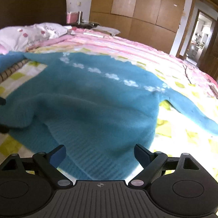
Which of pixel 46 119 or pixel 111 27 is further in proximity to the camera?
pixel 111 27

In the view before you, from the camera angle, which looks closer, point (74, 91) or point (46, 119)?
point (46, 119)

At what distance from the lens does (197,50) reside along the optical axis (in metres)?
3.840

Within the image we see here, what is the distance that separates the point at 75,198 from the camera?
42 mm

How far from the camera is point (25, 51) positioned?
1.738 feet

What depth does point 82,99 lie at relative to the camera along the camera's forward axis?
0.319 m

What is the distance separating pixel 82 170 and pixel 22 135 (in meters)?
0.153

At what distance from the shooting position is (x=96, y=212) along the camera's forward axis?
0.114 feet

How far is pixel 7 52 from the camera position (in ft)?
1.506

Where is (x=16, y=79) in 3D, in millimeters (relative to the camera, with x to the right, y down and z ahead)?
(-338, -117, 364)

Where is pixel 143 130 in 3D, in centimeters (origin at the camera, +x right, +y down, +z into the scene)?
(8.0, 4.9, 27.5)

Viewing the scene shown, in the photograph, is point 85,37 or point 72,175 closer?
point 72,175

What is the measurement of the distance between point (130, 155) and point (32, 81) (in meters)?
0.366

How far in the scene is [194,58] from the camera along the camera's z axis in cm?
399.5

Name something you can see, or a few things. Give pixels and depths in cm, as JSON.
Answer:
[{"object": "white pillow", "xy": [25, 35], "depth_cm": 52.6}]

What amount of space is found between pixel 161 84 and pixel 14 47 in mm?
757

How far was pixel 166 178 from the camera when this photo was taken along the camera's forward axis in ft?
0.181

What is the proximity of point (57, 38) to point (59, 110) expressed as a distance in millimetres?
783
